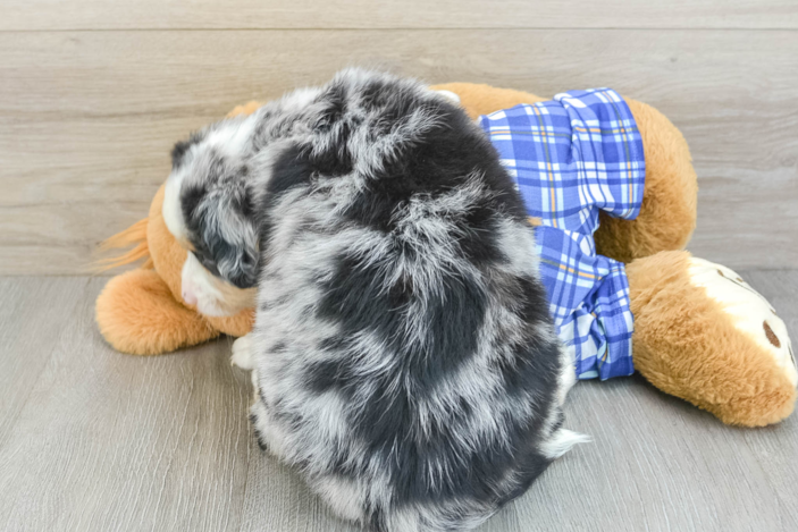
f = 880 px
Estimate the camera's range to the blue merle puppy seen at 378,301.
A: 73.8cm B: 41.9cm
B
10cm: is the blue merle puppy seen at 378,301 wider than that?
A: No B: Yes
B
